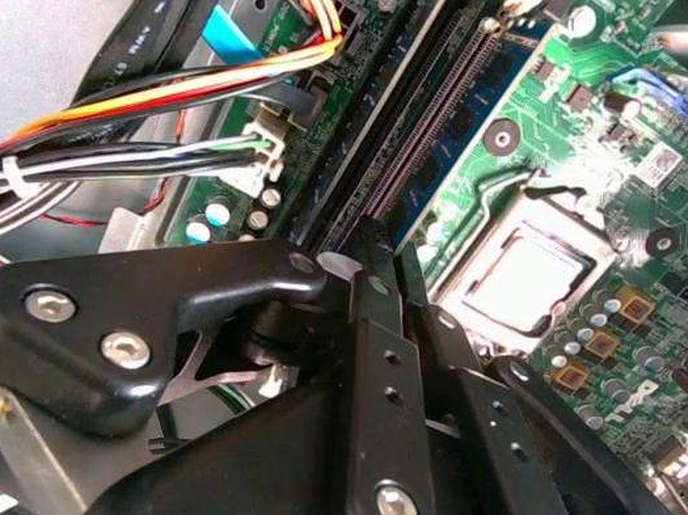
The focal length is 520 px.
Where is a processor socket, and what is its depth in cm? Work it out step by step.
Pixel: (536, 262)
Opposite edges: (474, 330), (578, 216)
Span in pixels = √((578 − 474)² + (330 − 216)²) = 154 px
Physical span ≈ 5.5 cm
Distance = focal length × physical span / span in pixels = 520 × 5.5 / 154 = 18.6 cm
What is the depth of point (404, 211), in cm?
16.5
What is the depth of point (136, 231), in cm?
18.6
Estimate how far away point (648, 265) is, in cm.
19.0
